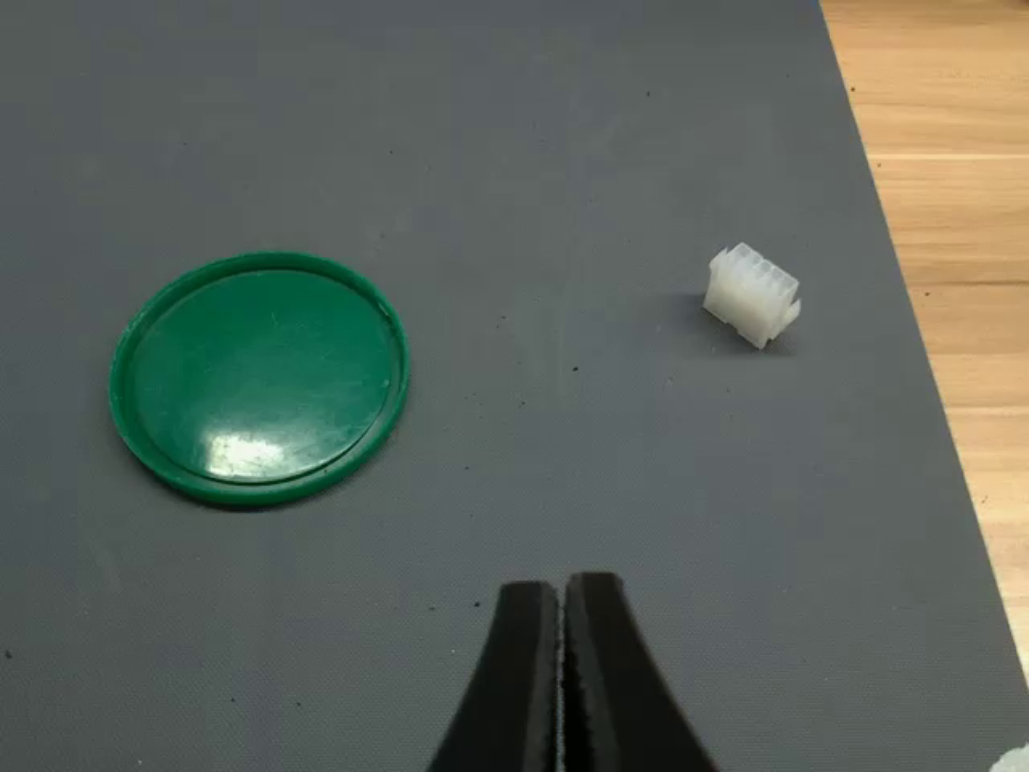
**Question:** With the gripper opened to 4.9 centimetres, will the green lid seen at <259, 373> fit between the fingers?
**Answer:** no

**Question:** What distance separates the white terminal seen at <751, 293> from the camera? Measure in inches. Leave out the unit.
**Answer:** 11.7

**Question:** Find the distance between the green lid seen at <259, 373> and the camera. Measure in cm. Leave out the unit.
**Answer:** 29.2

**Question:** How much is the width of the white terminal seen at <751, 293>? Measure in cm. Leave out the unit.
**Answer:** 2.9

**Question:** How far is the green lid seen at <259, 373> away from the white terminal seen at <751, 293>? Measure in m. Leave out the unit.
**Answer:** 0.150

